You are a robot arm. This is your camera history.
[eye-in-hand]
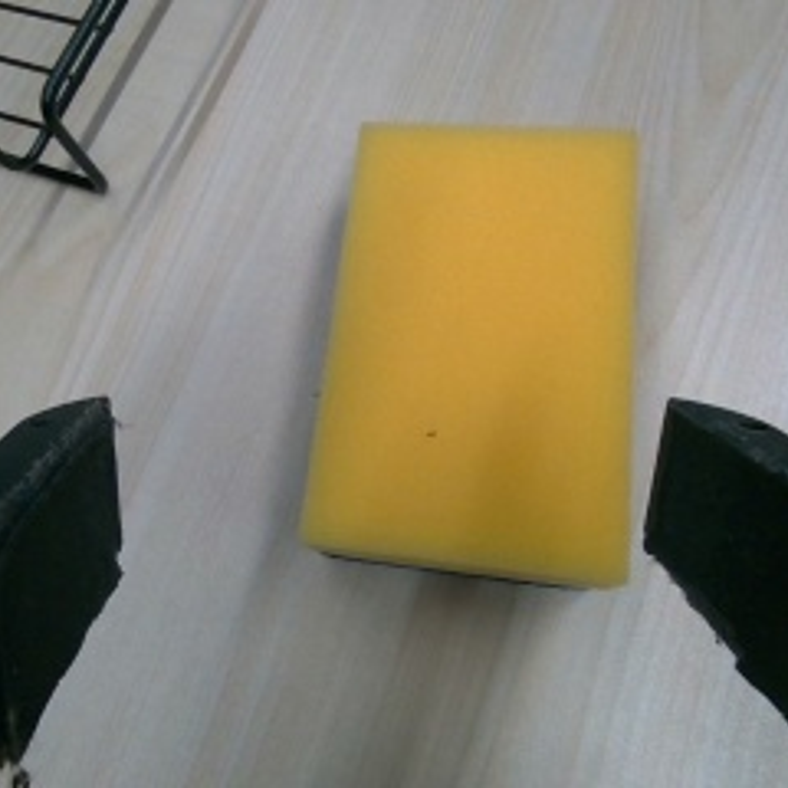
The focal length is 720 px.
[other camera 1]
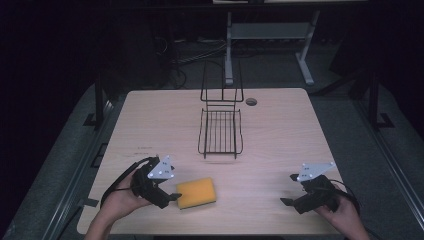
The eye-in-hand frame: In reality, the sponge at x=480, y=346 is 6.8 cm wide.
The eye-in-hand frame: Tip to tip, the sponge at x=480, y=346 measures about 10.8 cm.
